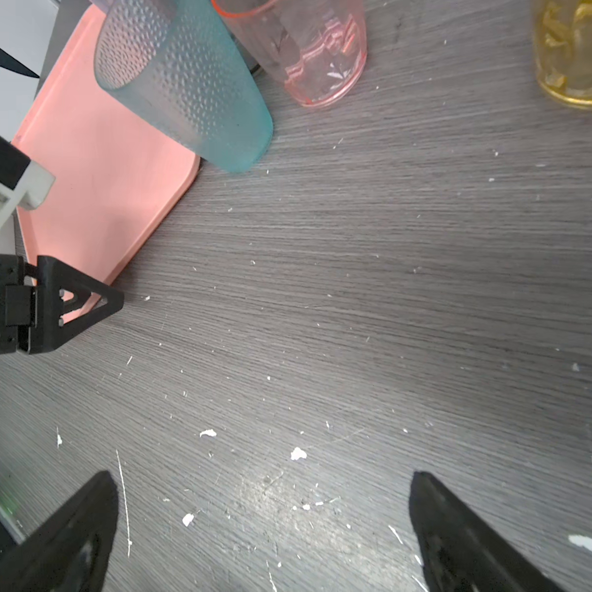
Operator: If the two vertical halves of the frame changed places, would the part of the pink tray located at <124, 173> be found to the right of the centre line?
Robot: yes
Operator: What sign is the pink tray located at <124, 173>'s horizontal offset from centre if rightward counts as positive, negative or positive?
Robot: negative
